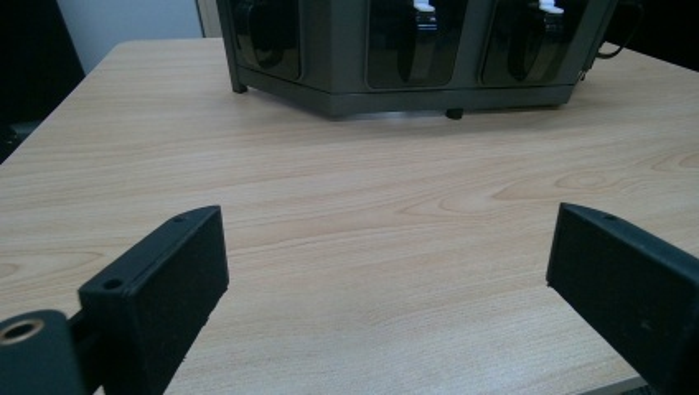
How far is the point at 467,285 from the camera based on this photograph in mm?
196

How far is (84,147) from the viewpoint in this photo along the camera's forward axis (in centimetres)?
30.8

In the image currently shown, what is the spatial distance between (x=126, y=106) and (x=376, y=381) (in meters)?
0.378

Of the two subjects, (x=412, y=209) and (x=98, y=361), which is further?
(x=412, y=209)

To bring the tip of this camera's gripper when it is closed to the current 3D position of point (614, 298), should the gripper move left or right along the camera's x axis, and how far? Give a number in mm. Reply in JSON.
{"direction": "right", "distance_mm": 49}

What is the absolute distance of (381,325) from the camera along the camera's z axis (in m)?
0.176

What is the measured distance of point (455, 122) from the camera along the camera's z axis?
1.166ft

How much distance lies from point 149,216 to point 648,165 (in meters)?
0.393

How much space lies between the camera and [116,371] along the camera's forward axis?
62 mm

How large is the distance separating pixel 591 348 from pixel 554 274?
0.104 metres

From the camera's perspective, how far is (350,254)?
213 millimetres

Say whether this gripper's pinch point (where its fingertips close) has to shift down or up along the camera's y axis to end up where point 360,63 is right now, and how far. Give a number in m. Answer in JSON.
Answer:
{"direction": "up", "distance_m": 0.131}

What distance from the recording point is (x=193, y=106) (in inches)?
14.58

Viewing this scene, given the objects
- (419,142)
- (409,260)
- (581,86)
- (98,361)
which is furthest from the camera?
(581,86)

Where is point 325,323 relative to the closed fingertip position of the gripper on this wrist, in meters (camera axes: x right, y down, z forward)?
(-0.022, 0.054, 0.062)

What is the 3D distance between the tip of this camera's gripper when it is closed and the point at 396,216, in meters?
0.129

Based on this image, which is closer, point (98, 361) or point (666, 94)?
point (98, 361)

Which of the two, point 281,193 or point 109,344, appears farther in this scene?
point 281,193

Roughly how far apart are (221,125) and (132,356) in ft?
0.993

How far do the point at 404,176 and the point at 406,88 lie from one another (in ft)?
0.397

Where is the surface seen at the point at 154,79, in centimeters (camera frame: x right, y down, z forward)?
(-24.1, -14.5, 43.7)

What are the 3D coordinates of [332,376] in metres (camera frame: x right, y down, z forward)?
(-0.008, 0.078, 0.156)

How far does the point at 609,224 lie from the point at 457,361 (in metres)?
0.106

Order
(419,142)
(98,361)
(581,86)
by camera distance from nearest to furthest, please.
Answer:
1. (98,361)
2. (419,142)
3. (581,86)

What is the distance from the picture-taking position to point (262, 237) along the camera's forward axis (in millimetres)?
221

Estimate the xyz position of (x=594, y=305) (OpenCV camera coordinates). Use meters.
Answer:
(0.058, 0.026, 0.085)

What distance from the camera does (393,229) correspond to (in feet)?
0.753
